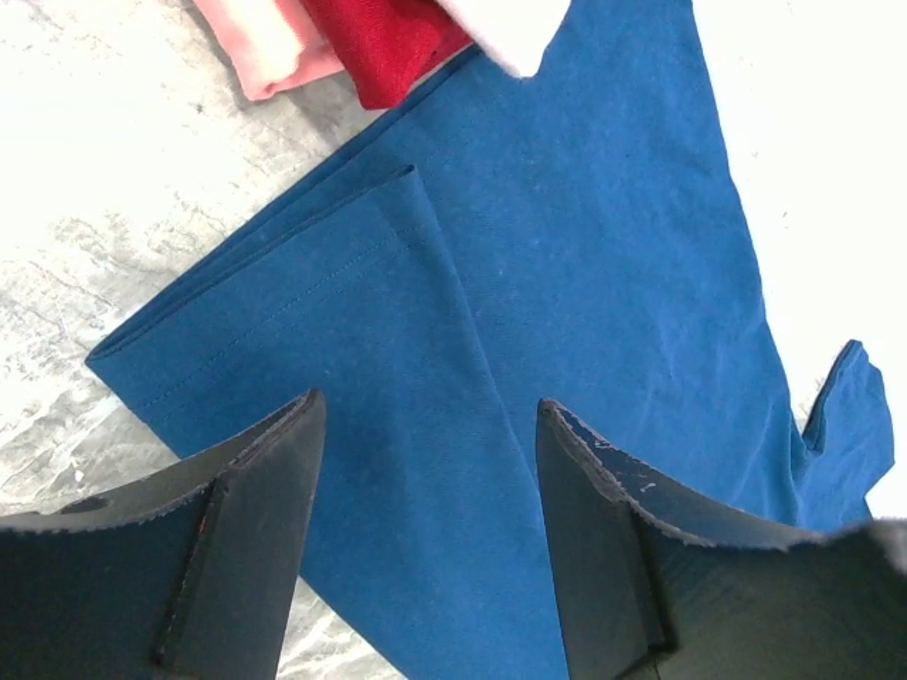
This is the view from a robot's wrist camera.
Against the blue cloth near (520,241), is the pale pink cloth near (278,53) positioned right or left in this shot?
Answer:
Left.
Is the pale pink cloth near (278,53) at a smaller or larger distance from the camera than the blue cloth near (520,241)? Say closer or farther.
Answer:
Closer.
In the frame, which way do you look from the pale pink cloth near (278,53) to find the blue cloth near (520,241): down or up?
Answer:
Down.
